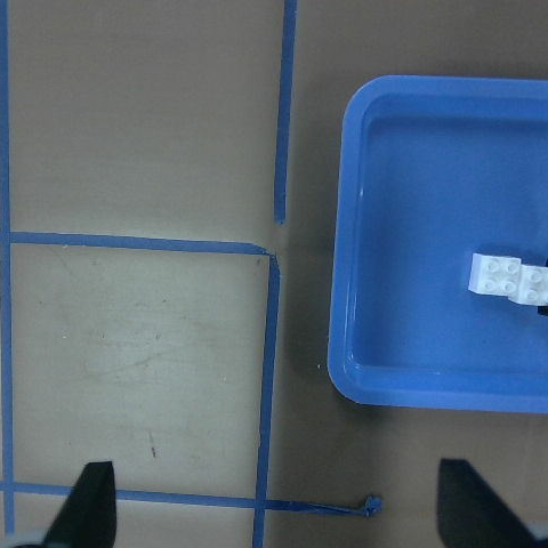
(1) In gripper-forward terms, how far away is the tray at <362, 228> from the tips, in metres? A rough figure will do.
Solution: about 0.30 metres
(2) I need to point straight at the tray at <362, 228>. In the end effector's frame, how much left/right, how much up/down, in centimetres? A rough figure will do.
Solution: 9 centimetres to the right and 7 centimetres up
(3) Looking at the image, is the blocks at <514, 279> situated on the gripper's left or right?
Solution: right
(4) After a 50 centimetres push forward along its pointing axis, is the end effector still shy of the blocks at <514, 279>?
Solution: no
